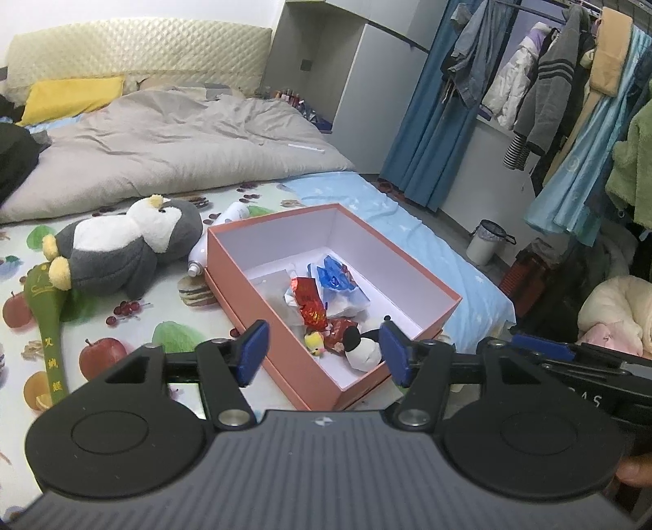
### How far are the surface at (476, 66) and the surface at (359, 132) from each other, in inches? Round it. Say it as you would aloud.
forty-seven inches

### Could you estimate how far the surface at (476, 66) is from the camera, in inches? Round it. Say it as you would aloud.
forty-six inches

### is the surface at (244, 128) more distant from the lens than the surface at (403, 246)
yes

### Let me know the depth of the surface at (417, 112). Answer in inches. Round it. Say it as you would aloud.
ninety-one inches

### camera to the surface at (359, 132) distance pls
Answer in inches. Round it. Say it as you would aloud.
eighty-eight inches

